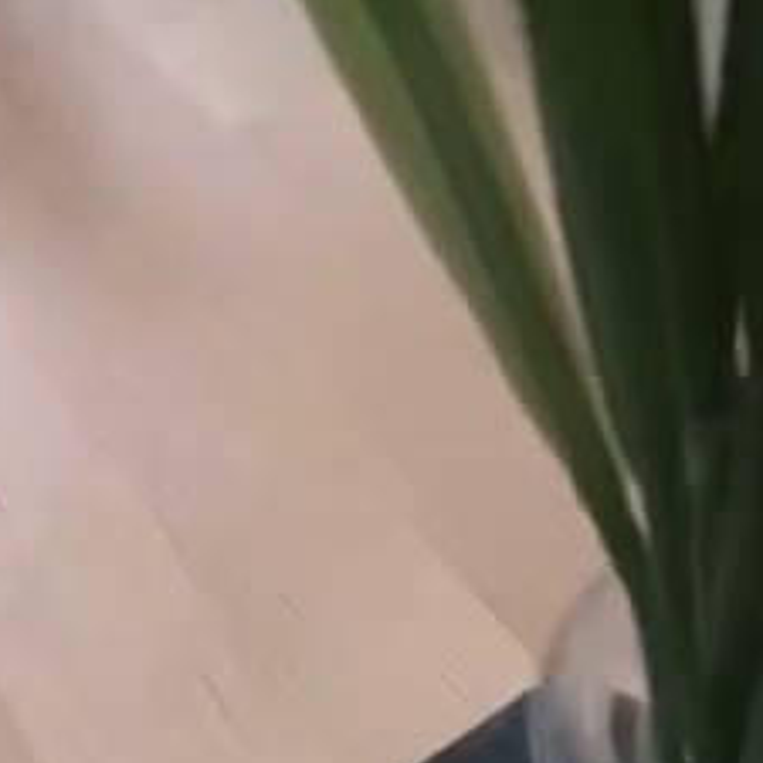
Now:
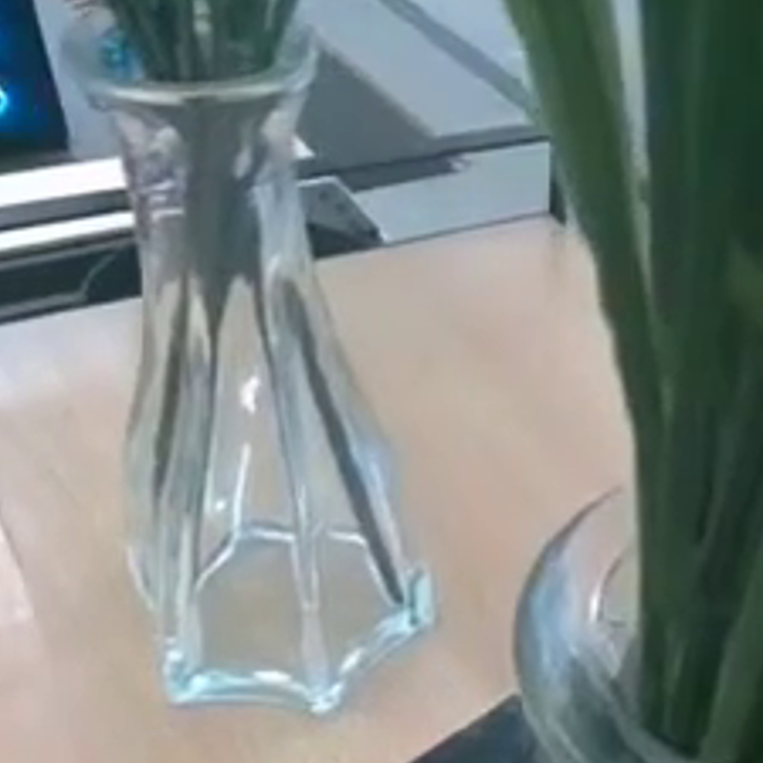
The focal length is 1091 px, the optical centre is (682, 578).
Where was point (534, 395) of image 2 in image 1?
out of view
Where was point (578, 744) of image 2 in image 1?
moved
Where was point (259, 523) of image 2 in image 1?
out of view
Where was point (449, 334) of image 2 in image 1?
out of view
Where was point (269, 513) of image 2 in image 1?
out of view
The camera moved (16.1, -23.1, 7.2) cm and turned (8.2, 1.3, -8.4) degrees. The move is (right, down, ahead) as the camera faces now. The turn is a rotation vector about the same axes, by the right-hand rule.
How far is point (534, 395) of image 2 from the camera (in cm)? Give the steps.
Match in image 1: out of view, so can't triangulate
Estimated depth ~ 31.2 cm
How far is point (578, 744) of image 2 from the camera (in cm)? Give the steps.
Match in image 1: it moved, so can't triangulate
Estimated depth ~ 9.0 cm
